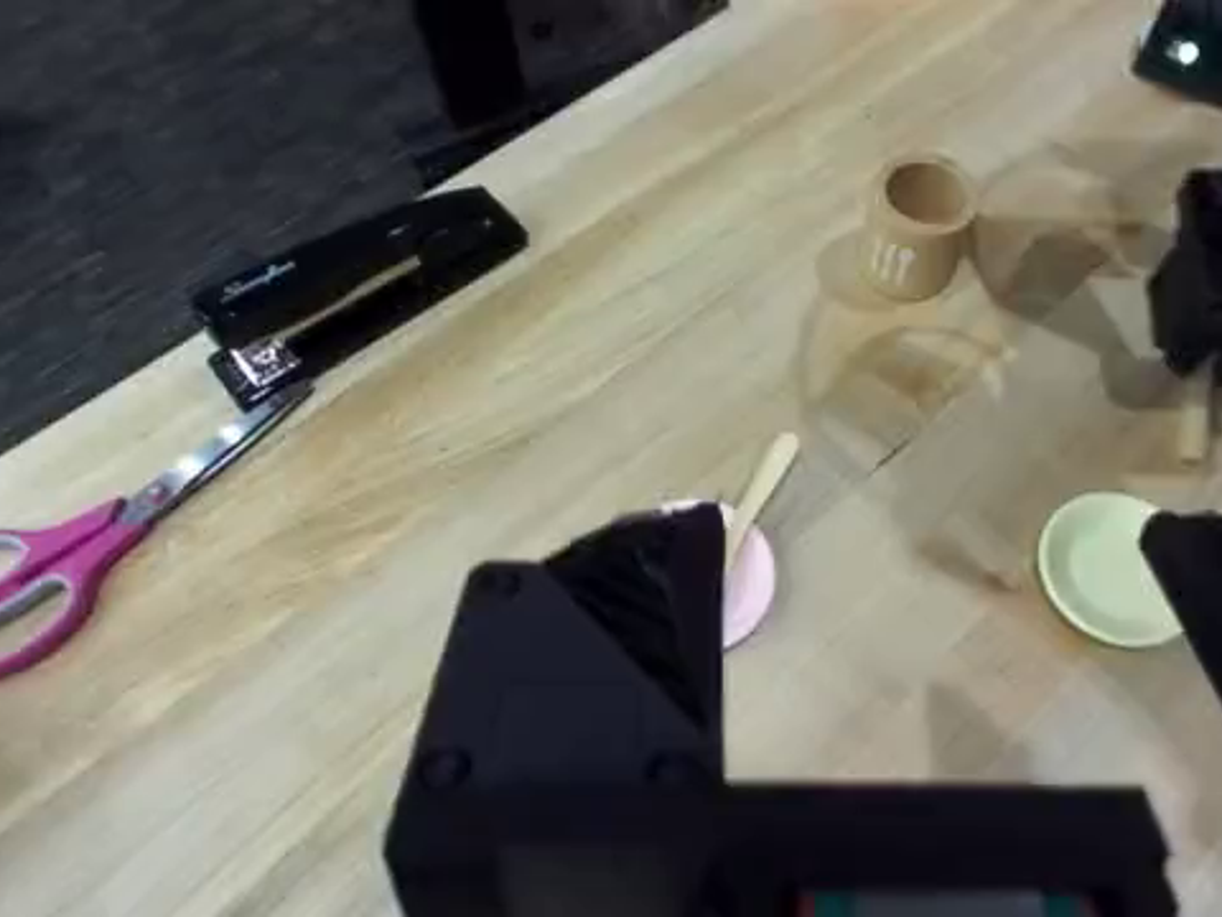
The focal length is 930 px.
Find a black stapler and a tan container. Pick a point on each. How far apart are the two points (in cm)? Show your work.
Black stapler: pixel (311, 304), depth ≈ 47.8 cm
Tan container: pixel (922, 194), depth ≈ 51.6 cm
Difference in the image plane ≈ 33.0 cm
Depth difference = 51.6 - 47.8 = 3.8 cm
Straight-line distance = √(difference in the image plane² + depth difference²) = √(33.0² + 3.8²) = 33.2 cm
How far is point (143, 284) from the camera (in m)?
1.600
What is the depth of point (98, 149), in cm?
173.7
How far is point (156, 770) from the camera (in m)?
0.414
